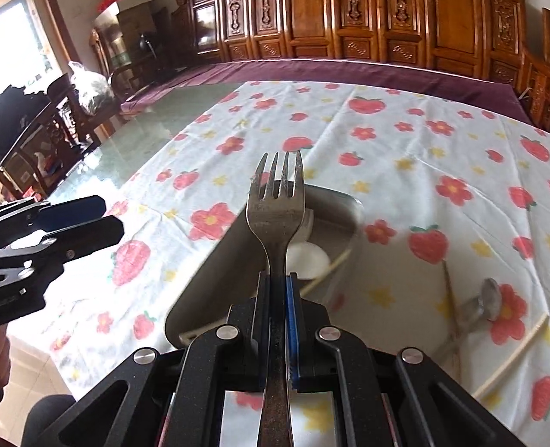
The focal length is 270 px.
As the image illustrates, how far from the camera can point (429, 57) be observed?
0.83m

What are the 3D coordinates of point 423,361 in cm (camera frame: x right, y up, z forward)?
(4.4, -4.2, 6.2)

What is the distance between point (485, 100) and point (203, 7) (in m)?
1.63

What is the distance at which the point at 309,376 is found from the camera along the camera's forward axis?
2.66 inches

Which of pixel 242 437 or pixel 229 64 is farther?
pixel 229 64

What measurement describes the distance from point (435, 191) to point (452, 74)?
90.2cm

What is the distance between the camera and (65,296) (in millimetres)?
320

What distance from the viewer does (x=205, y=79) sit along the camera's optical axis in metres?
1.20

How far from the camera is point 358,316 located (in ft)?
0.77

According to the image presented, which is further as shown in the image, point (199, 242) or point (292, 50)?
point (292, 50)

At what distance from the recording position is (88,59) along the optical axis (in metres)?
1.33

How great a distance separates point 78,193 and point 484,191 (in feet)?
2.68

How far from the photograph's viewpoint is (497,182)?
290mm

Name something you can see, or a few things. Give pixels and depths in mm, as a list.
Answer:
- metal fork (276, 218): 122 mm
- metal spoon (487, 298): 188 mm
- tray (210, 274): 256 mm

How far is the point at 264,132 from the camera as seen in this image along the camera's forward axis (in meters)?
0.48

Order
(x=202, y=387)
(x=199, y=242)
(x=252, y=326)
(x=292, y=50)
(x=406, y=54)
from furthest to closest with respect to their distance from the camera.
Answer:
1. (x=292, y=50)
2. (x=406, y=54)
3. (x=199, y=242)
4. (x=252, y=326)
5. (x=202, y=387)

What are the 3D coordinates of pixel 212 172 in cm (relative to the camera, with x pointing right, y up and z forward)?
(-10.5, 8.6, 43.2)

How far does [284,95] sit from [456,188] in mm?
445
